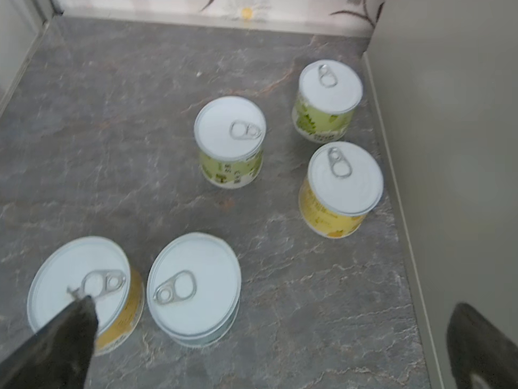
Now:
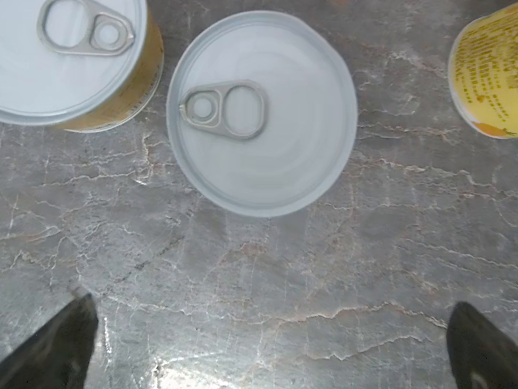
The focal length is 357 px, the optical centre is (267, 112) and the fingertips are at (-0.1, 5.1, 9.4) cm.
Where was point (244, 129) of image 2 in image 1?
[186, 293]
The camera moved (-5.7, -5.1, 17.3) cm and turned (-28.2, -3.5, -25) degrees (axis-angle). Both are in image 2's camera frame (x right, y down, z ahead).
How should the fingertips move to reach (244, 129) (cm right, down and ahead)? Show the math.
In image 1: (186, 293)
Lens distortion: small, but non-square pixels can throw off triangulation
Depth ~ 13.8 cm
Right of the camera = (x - centre x) * depth / focal length = (244 - 267) * 13.8 / 357 = -0.9 cm
Down from the camera = (y - centre y) * depth / focal length = (129 - 112) * 13.8 / 357 = 0.7 cm
Offset = (right, down, depth) - fingertips = (-0.9, 0.7, 13.8) - (-0.1, 5.1, 9.4) = (-0.8, -4.4, 4.4) cm
Between the fingers? no
